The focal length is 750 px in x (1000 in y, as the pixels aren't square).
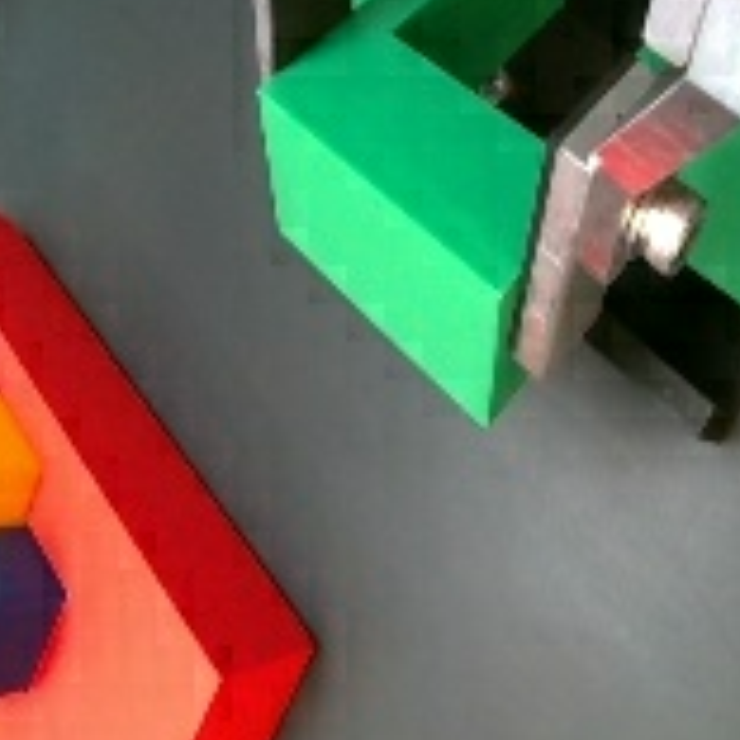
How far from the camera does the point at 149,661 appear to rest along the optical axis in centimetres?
23.2

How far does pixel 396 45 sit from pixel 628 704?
0.150m

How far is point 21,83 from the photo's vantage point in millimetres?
378

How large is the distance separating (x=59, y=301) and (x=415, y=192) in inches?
9.25

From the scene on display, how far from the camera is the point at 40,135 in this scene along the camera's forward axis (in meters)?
0.366

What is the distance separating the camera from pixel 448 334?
15.1cm

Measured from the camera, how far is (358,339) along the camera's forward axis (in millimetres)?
265

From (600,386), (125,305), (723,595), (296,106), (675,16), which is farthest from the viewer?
(125,305)

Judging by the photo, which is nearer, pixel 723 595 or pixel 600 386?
pixel 723 595

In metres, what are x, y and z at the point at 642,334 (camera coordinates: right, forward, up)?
(0.076, 0.208, 0.008)

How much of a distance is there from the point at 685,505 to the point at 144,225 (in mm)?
232

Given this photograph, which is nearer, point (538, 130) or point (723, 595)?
point (723, 595)

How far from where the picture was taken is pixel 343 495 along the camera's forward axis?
263mm

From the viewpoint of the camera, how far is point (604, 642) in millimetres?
216

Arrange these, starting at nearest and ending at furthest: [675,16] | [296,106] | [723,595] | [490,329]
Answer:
[675,16] → [490,329] → [296,106] → [723,595]

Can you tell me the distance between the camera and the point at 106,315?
1.087 ft

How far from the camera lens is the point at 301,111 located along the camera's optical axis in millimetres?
159

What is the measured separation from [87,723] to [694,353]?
0.676 feet

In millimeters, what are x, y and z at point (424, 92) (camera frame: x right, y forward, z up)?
(12, 163, 46)

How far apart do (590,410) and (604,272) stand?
4.29 inches

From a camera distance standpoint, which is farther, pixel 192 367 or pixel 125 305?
pixel 125 305

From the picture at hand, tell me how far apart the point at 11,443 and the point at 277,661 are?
11.1 centimetres

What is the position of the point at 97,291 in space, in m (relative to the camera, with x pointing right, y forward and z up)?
(-0.124, 0.336, 0.027)
